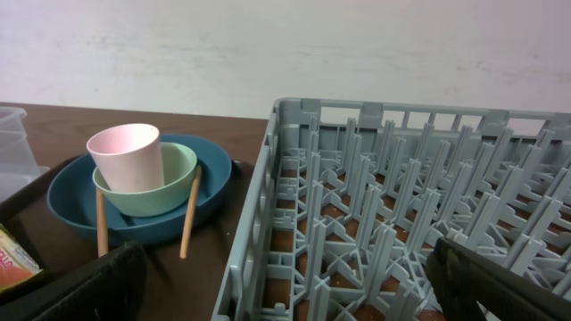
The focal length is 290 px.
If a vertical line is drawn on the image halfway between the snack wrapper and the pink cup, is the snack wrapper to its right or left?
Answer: left
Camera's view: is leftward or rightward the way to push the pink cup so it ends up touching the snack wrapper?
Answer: leftward
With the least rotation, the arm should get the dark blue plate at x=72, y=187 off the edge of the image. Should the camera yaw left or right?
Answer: right
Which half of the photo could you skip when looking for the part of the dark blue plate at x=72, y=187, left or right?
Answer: right
